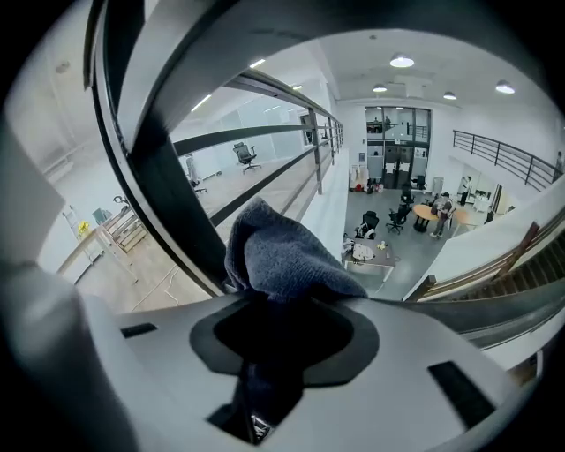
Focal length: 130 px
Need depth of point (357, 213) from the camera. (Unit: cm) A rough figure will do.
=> About 546 cm.
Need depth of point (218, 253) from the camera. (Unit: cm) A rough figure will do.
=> About 14 cm.
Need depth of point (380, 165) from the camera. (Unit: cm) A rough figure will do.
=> About 614 cm.
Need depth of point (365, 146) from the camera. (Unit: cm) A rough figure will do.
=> About 582 cm.
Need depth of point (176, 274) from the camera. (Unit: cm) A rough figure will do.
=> About 108 cm.
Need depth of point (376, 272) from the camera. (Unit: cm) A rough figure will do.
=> About 325 cm.
